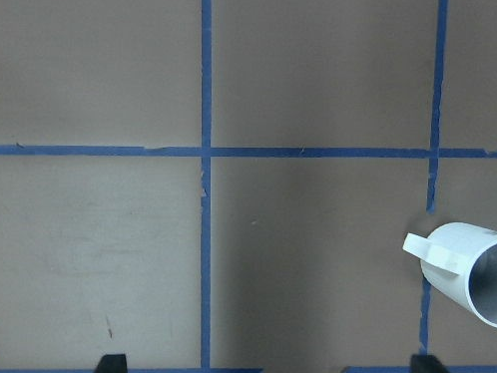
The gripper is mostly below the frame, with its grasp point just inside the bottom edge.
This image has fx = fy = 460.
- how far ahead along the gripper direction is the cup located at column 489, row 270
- around 32.4cm
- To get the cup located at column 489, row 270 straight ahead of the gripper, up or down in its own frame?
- down
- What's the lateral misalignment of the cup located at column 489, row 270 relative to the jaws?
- right: 26.3cm
